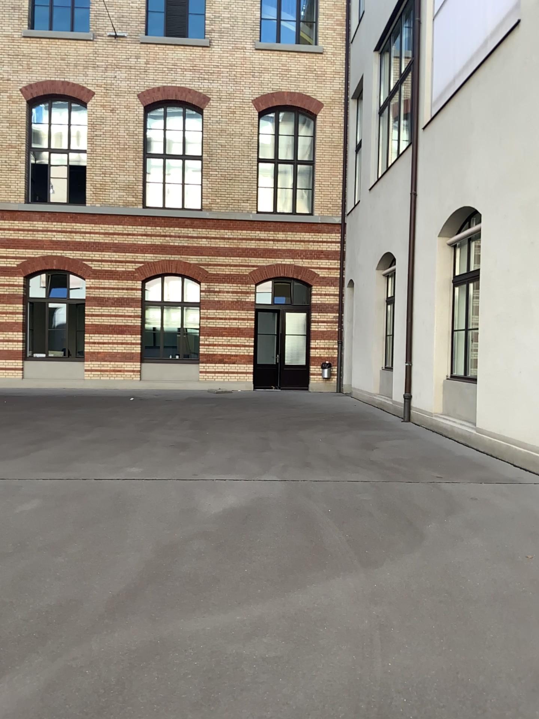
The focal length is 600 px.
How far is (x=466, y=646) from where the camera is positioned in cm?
270

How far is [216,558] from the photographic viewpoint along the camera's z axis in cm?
372

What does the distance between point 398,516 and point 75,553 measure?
2377 millimetres

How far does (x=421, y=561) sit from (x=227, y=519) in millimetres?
1477

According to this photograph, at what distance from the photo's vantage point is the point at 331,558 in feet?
12.3

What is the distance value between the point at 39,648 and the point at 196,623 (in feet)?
2.32

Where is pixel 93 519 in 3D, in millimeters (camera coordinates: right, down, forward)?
(-1313, 1196, 4422)

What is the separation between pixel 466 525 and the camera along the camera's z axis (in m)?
4.49

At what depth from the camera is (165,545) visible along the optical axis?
3953 millimetres

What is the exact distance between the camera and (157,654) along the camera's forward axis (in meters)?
2.61

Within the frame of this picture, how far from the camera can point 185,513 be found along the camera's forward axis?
182 inches

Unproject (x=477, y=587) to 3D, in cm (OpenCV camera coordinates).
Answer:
(116, 128, 335)

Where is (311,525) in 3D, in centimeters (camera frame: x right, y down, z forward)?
(30, 123, 441)

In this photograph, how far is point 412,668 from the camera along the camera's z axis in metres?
2.52

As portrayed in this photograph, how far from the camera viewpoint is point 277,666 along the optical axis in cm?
254
